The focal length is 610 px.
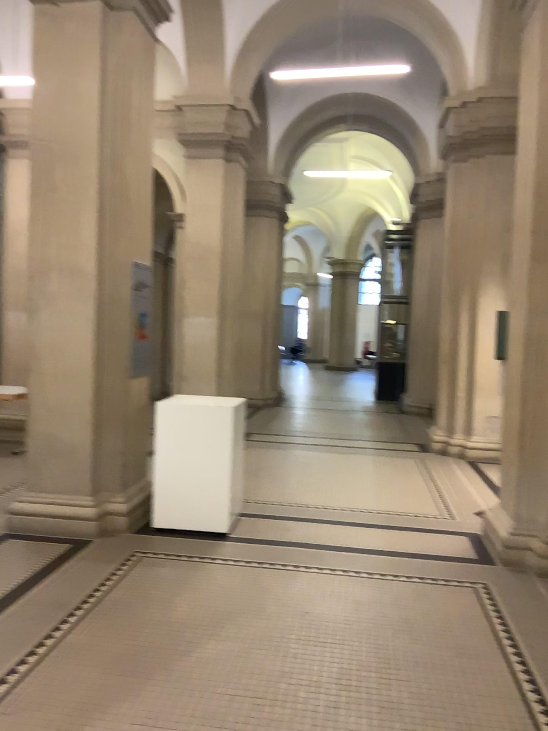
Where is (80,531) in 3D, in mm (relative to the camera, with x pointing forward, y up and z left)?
(4461, -1274, 1417)

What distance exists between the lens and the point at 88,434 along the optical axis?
4.58 meters

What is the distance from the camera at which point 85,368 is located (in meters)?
4.57

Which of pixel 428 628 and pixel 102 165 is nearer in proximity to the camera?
pixel 428 628

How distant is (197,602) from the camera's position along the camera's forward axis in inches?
135

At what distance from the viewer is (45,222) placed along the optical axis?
14.9 ft

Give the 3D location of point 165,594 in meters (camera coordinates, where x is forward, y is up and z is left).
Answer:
(3.54, -1.38, 0.63)

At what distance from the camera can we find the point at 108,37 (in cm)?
448

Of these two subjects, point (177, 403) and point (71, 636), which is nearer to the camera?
point (71, 636)

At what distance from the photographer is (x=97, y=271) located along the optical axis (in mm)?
4523

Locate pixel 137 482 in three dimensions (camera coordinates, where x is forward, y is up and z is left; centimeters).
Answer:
(492, -101, 110)

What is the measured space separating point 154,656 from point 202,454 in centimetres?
188

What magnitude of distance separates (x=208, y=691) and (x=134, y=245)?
3.28 metres

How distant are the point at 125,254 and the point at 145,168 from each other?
2.34ft

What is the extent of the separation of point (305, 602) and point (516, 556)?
1643 millimetres

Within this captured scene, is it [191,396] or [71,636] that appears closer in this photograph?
[71,636]

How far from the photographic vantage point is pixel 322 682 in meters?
2.69

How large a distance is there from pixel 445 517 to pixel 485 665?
6.95 feet

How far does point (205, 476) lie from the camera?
182 inches

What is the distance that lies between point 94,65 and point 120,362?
2.20 meters

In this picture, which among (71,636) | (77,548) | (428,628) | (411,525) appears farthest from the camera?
(411,525)

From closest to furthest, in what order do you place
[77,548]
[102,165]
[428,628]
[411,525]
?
[428,628]
[77,548]
[102,165]
[411,525]

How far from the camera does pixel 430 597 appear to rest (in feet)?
11.9
